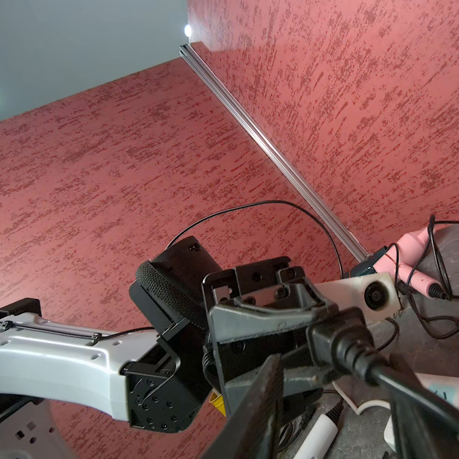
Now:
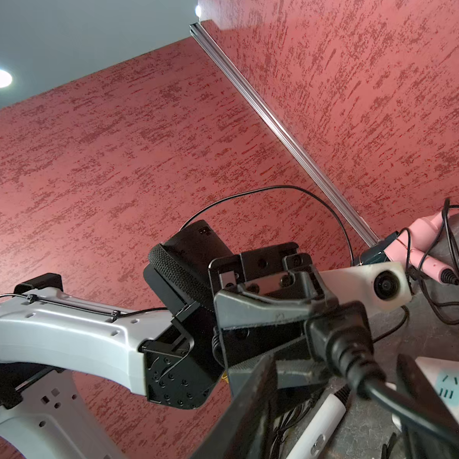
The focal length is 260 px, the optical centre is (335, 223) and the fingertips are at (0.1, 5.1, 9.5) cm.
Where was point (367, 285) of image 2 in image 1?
[358, 295]
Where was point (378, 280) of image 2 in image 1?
[368, 290]
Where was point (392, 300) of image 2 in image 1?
[382, 310]
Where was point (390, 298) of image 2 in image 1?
[380, 308]
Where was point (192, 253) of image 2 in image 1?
[181, 270]
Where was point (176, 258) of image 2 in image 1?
[165, 275]
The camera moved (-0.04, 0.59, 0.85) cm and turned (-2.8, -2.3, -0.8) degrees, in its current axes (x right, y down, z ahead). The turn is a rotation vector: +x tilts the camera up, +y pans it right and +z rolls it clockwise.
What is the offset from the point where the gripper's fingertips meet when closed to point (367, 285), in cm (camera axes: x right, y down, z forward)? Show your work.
Same point in image 1: (358, 295)
Lens distortion: small
Corrected for the turn = (358, 295) rotated by (2.8, 2.3, 0.8) degrees = (367, 282)
Parallax in y = 282 - 285 = -3 px, too small to triangulate
Depth by eye: about 20.7 cm
Right of the camera: about 2.5 cm
Down from the camera: about 4.6 cm
Offset = (right, down, depth) - fingertips = (2.5, 4.6, 20.7) - (0.1, 5.1, 9.5) = (2.4, -0.5, 11.2) cm
Between the fingers? no
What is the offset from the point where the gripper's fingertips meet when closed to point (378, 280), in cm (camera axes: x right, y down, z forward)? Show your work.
Same point in image 1: (368, 290)
Lens distortion: small
Corrected for the turn = (368, 290) rotated by (2.8, 2.3, 0.8) degrees = (377, 277)
Parallax in y = 277 - 280 = -3 px, too small to triangulate
Depth by eye: about 20.8 cm
Right of the camera: about 3.4 cm
Down from the camera: about 4.2 cm
Offset = (right, down, depth) - fingertips = (3.4, 4.2, 20.8) - (0.1, 5.1, 9.5) = (3.3, -0.9, 11.3) cm
Between the fingers? no
